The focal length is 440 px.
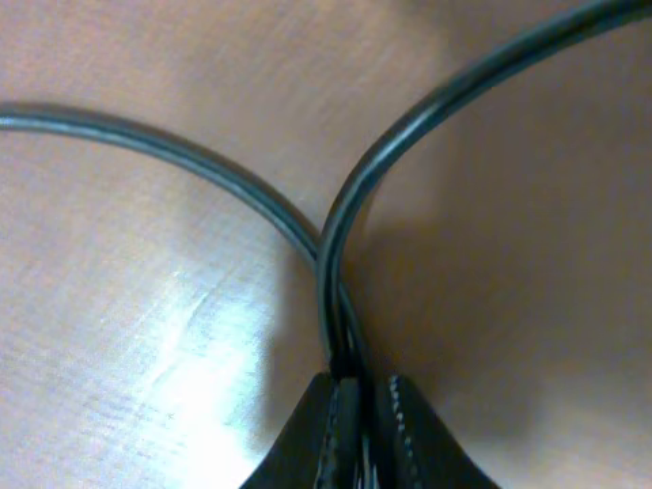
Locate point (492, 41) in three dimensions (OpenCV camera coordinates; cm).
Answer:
(3.5, -4.3, 9.0)

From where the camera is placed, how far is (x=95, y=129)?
0.099 metres

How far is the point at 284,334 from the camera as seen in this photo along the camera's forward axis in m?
0.098

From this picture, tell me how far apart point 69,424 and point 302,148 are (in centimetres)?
8.3

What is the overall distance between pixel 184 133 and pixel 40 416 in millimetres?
73

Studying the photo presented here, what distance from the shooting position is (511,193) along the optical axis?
91 mm

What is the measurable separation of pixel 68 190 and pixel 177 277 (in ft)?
0.102

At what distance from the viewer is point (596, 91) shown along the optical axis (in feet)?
0.287

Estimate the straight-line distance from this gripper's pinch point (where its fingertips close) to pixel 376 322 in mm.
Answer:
17

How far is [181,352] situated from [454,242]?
2.57 inches

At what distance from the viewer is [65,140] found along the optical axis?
0.334 feet

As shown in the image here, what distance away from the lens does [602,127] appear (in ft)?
0.288

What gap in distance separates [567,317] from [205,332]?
0.079 meters

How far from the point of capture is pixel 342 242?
0.094 m

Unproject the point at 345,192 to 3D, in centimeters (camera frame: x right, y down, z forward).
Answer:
(0.4, -1.1, 9.3)

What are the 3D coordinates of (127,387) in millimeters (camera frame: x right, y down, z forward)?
(-45, 33, 104)

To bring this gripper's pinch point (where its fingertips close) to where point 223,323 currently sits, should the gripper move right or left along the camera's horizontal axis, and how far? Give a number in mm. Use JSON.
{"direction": "left", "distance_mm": 30}

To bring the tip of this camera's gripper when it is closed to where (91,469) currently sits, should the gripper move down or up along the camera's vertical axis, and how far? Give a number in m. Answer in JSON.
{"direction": "down", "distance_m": 0.018}

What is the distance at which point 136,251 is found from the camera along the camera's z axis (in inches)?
3.99

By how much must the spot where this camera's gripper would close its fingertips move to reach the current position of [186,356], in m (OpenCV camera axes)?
(-0.039, -0.009, 0.007)

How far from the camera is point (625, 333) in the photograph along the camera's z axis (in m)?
0.089

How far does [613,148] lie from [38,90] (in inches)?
4.92
